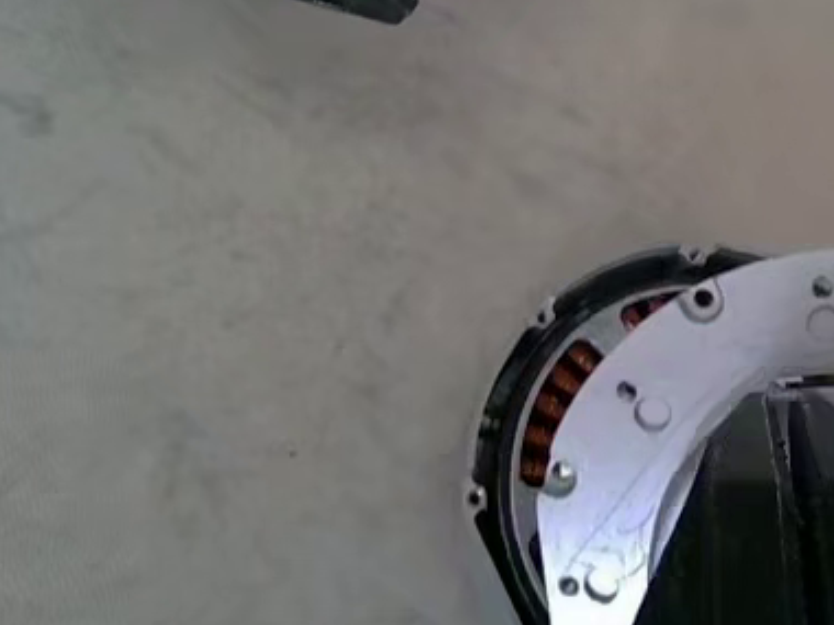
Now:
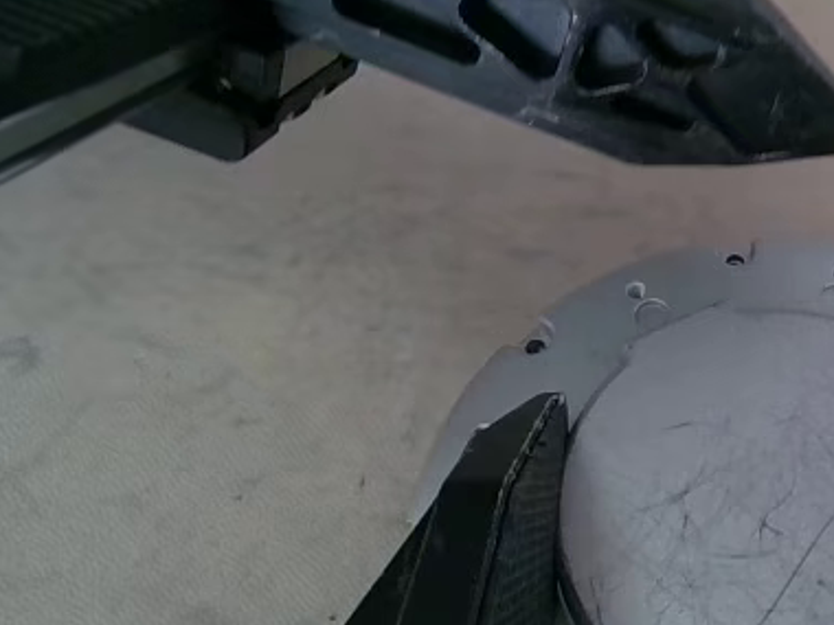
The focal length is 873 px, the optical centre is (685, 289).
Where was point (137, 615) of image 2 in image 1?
[120, 389]
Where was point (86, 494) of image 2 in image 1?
[87, 273]
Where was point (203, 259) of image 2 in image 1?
[221, 88]
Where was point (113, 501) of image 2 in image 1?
[110, 286]
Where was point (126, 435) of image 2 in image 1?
[128, 231]
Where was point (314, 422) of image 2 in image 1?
[292, 273]
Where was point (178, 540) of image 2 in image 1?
[162, 338]
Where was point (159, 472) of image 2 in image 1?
[153, 274]
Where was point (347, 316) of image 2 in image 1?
[339, 190]
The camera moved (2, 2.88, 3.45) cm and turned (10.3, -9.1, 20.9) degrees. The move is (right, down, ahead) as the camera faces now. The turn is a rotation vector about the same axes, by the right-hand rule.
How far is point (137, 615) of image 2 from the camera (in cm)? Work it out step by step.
Match in image 1: (120, 389)
Lens distortion: too large to triangulate
Estimated depth ≈ 12.2 cm
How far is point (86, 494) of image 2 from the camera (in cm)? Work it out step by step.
Match in image 1: (87, 273)
Lens distortion: too large to triangulate
Estimated depth ≈ 13.3 cm
